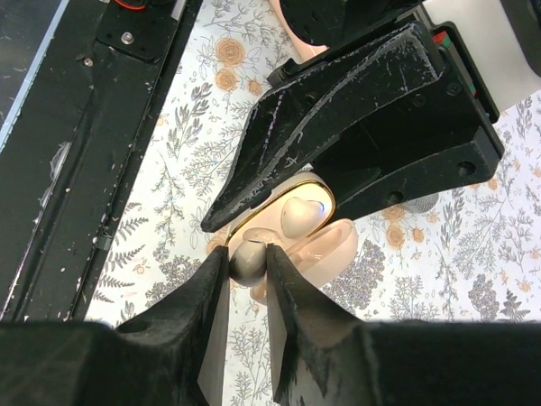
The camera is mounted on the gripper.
Input: farther from camera: the spot at pixel [106, 318] or the spot at pixel [210, 297]? Use a full sentence.
Output: Comparing how far the spot at pixel [106, 318] and the spot at pixel [210, 297] are from the camera, the farther is the spot at pixel [106, 318].
Input: farther from camera: the spot at pixel [448, 43] or the spot at pixel [383, 266]? Use a full sentence.
Output: Comparing how far the spot at pixel [448, 43] and the spot at pixel [383, 266] are from the camera, the farther is the spot at pixel [383, 266].
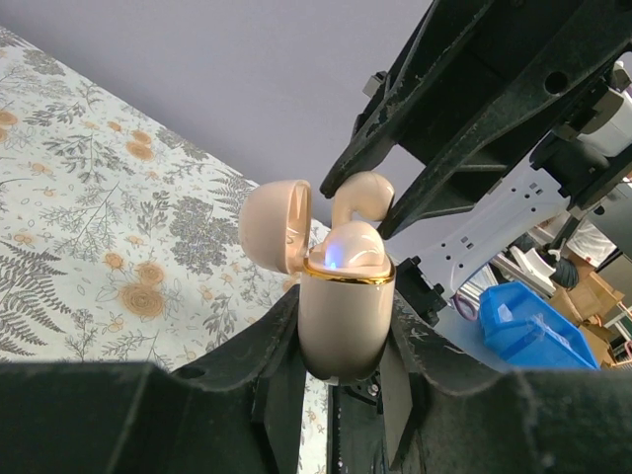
Input: farther from camera: the spot at pixel [276, 313] or the spot at pixel [161, 183]? Use a full sentence.
Output: Comparing how far the spot at pixel [276, 313] and the spot at pixel [161, 183] are from the camera, the farther is the spot at pixel [161, 183].
Input: farther from camera: the spot at pixel [570, 423] or the spot at pixel [347, 377]? Use a full sentence.
Output: Comparing how far the spot at pixel [570, 423] and the spot at pixel [347, 377] are from the camera, the farther is the spot at pixel [347, 377].
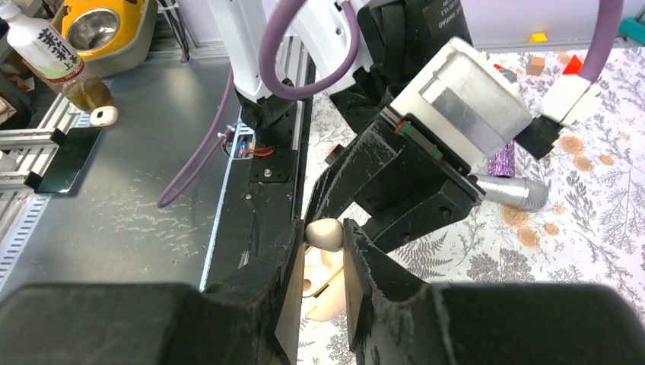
Input: farther from camera: the spot at pixel [306, 78] or the spot at pixel [261, 150]? Use a full sentence.
Output: Comparing how far the spot at pixel [306, 78] and the spot at pixel [261, 150] are from the camera, the farther is the spot at pixel [306, 78].
Input: farther from camera: the spot at pixel [169, 168] or the spot at pixel [602, 250]? Use a full sentence.
Output: Comparing how far the spot at pixel [169, 168] and the spot at pixel [602, 250] are from the camera, the farther is the spot at pixel [169, 168].
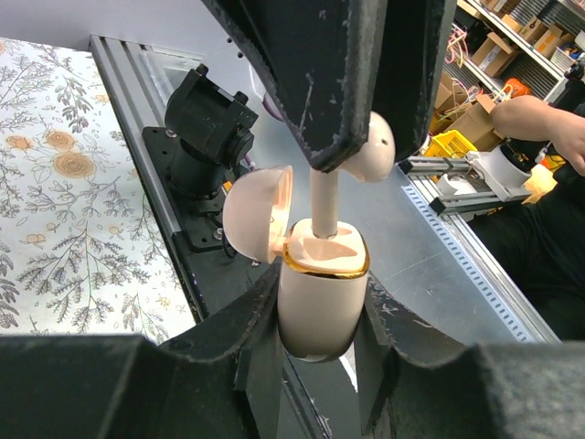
Input: farther from camera: the spot at pixel [430, 332] or the spot at pixel [38, 133]? Use a full sentence.
Output: Comparing how far the spot at pixel [430, 332] and the spot at pixel [38, 133] are from the camera, the farther is the spot at pixel [38, 133].
Input: farther from camera: the spot at pixel [537, 285] or the spot at pixel [215, 186]? Use a full sentence.
Output: Comparing how far the spot at pixel [537, 285] and the spot at pixel [215, 186] are from the camera, the farther is the spot at pixel [537, 285].
